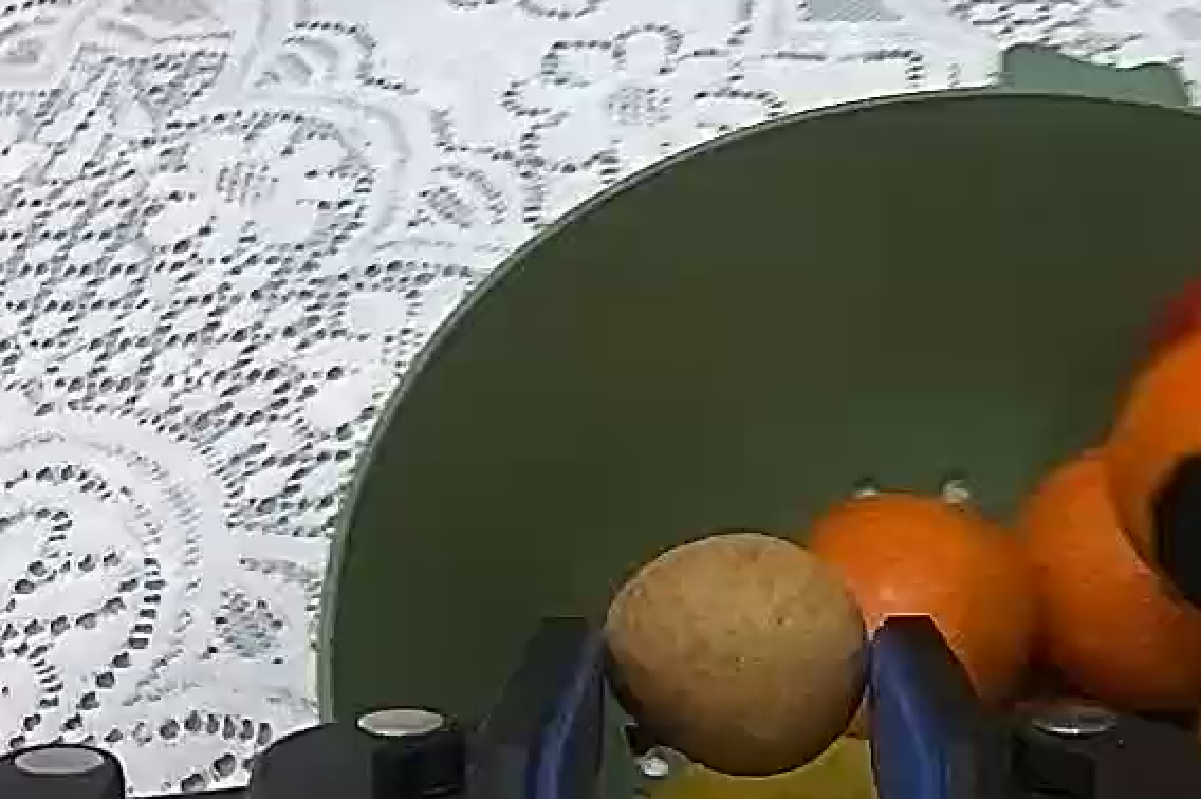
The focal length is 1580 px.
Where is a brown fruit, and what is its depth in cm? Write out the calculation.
Location: (736, 654)
Endpoints: (706, 537), (774, 775)
Span in pixels = √((774 − 706)² + (775 − 537)²) = 248 px
Actual span ≈ 2.4 cm
Depth = focal length × actual span / span in pixels = 1580 × 2.4 / 248 = 15.3 cm
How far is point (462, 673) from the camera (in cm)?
20.1
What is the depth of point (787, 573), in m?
0.150
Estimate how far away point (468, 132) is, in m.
0.376
